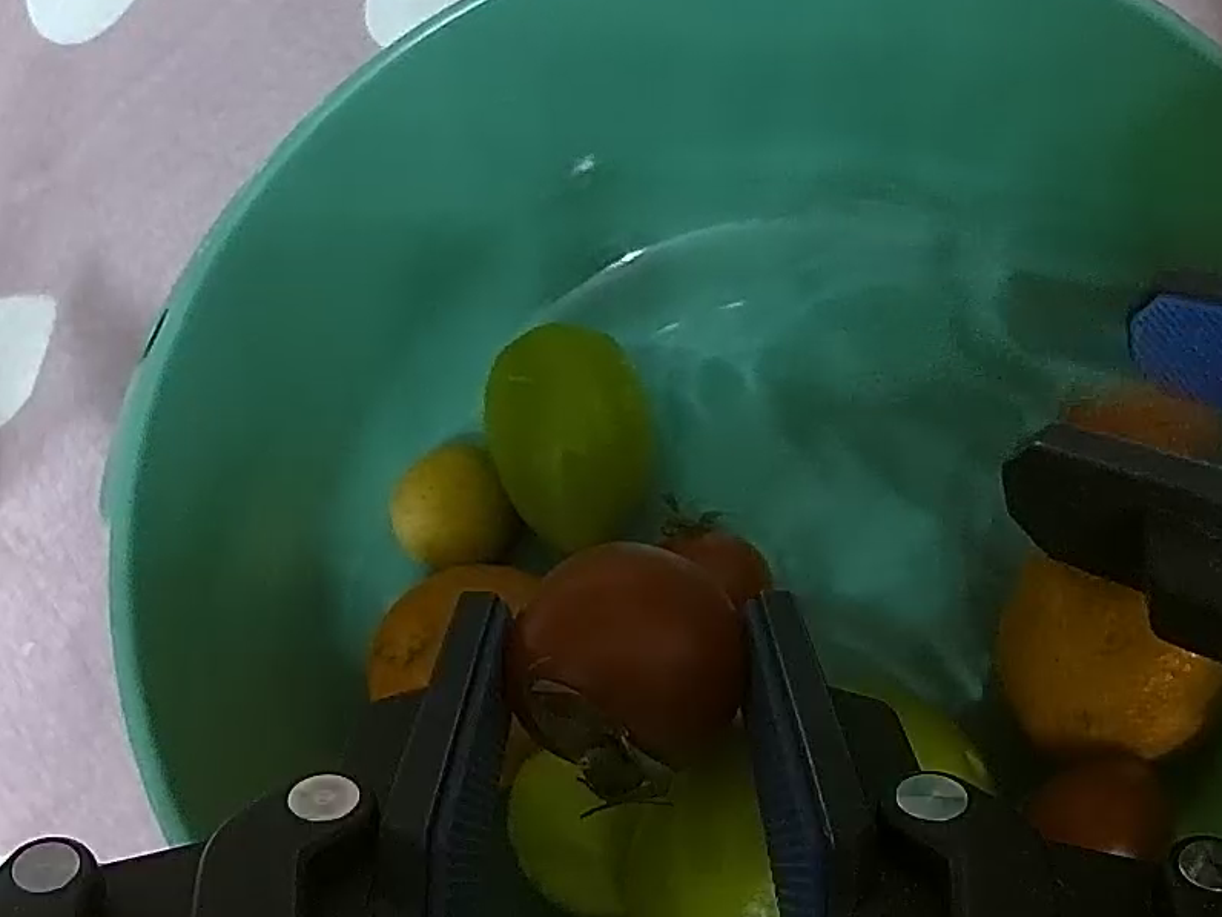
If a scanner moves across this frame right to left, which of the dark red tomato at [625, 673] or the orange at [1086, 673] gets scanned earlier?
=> the orange
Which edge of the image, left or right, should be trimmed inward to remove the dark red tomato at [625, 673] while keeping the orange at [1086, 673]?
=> left
